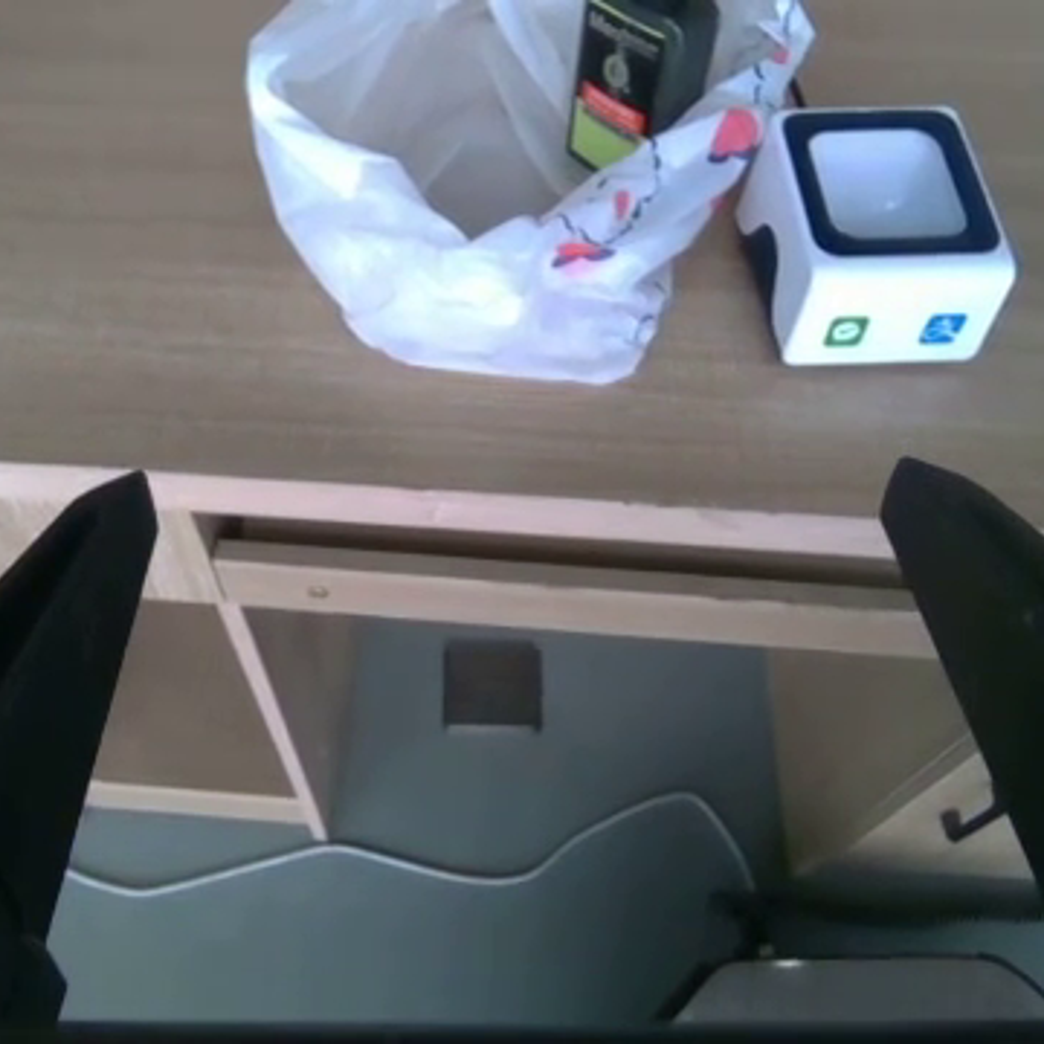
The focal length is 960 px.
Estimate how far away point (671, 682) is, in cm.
111.6
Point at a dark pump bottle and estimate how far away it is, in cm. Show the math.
Location: (648, 53)
Edges: (578, 75), (702, 90)
Apparent size = sqrt((702 - 578)^2 + (90 - 75)^2) = 125 px
Real size ≈ 6.3 cm
Depth = focal length * real size / apparent size = 960 * 6.3 / 125 = 48.4 cm
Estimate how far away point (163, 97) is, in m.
0.560
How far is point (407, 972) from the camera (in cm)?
95.5
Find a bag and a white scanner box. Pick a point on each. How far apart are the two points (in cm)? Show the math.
Bag: pixel (488, 256), depth ≈ 37.9 cm
White scanner box: pixel (868, 221), depth ≈ 41.7 cm
Gap in the image plane ≈ 17.1 cm
Depth gap = 41.7 - 37.9 = 3.8 cm
Straight-line distance = sqrt(gap in the image plane^2 + depth gap^2) = sqrt(17.1^2 + 3.8^2) = 17.5 cm
